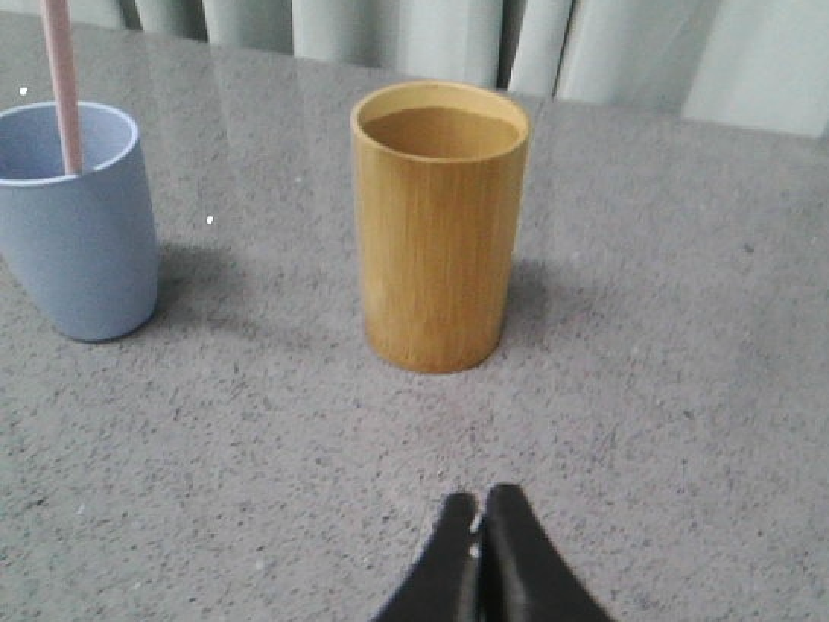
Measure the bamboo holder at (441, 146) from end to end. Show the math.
Real size ≈ 14.7 cm
Edge pixels: (440, 81), (440, 371)
Size in pixels = 371 − 81 = 290 px
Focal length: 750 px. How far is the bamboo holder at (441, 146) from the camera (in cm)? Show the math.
Distance = focal length × real size / size in pixels = 750 × 14.7 / 290 = 38.0 cm
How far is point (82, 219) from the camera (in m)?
0.34
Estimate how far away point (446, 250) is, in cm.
34.5
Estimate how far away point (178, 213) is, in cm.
49.6
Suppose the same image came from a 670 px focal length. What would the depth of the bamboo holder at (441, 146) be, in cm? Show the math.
Distance = focal length × real size / size in pixels = 670 × 14.7 / 290 = 34.0 cm
